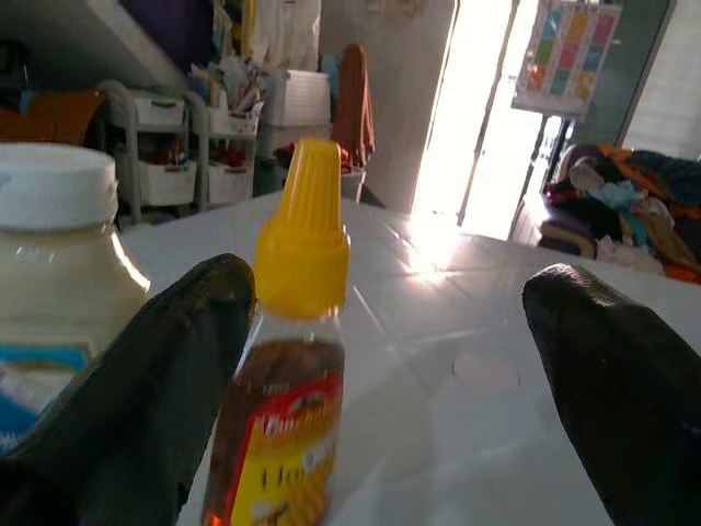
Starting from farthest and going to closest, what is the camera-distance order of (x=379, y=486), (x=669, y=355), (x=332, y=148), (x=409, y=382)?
(x=409, y=382) → (x=379, y=486) → (x=332, y=148) → (x=669, y=355)

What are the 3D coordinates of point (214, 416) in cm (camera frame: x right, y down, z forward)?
(-2.5, 2.9, 8.1)

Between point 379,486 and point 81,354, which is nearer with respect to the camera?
point 81,354

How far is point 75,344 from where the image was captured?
135 mm

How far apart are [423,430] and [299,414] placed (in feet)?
0.44

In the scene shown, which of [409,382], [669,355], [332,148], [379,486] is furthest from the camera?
[409,382]

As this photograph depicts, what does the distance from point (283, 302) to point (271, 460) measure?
0.06 metres

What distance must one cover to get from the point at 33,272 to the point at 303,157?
88 mm

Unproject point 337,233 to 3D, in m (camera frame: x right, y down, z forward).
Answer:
(-0.004, -0.008, 0.138)

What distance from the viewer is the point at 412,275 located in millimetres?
475

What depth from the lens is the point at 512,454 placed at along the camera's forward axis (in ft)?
0.82

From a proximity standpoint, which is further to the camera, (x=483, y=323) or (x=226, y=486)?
(x=483, y=323)

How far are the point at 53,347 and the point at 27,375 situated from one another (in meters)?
0.01

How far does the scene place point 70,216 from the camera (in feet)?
0.43

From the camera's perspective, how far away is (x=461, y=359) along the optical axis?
334mm

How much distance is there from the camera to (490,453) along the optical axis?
0.25 metres

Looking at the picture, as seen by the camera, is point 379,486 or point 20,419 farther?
point 379,486

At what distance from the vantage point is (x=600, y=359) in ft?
0.24

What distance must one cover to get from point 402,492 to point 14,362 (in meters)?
0.17

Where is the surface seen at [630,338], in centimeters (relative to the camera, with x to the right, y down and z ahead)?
(4.4, 1.2, 6.9)

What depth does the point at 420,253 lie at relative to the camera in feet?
1.79

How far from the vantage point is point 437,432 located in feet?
0.85
